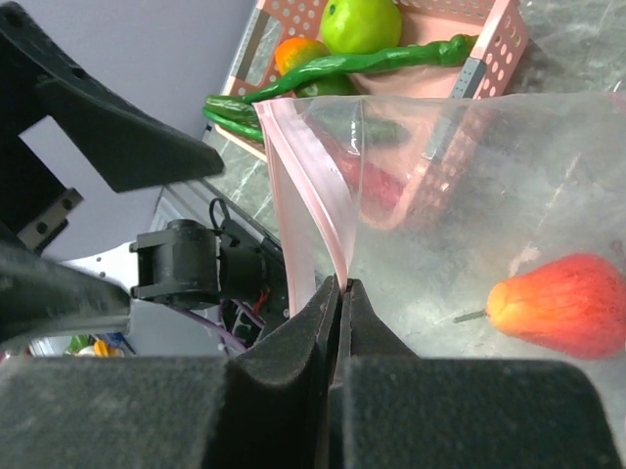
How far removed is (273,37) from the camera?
0.60 metres

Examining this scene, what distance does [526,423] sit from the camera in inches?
1.12

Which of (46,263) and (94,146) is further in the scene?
(94,146)

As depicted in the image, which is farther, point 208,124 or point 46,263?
point 208,124

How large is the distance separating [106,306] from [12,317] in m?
0.04

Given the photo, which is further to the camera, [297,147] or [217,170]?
[217,170]

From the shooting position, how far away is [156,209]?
2.498ft

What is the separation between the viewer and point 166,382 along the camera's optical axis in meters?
0.03

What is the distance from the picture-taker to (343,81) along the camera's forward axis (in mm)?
435

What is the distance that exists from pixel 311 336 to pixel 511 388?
0.06m

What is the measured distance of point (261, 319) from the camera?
0.53 meters

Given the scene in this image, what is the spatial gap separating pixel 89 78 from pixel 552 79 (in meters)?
0.33

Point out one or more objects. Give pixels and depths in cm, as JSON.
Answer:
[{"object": "bright green toy apple", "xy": [360, 21], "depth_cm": 38.8}, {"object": "long green toy pepper", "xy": [368, 61], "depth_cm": 39.6}]

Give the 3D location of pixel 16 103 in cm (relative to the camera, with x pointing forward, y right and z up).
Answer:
(21.6, -14.0, 6.2)

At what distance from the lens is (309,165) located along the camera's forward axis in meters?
0.14

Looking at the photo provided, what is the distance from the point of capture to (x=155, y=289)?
429mm

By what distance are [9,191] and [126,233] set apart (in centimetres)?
55.8

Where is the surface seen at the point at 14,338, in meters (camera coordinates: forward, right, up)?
(0.174, -0.113, -0.040)
